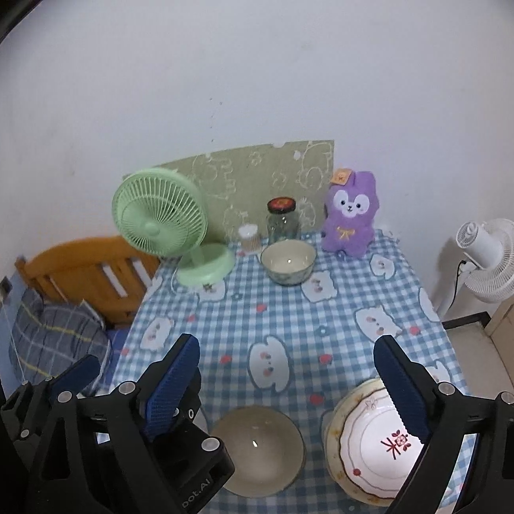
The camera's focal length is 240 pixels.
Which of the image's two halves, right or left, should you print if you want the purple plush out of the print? left
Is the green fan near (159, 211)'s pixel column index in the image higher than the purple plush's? no
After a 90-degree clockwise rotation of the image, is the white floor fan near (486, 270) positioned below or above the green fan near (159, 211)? below
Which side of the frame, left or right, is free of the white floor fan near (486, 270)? left
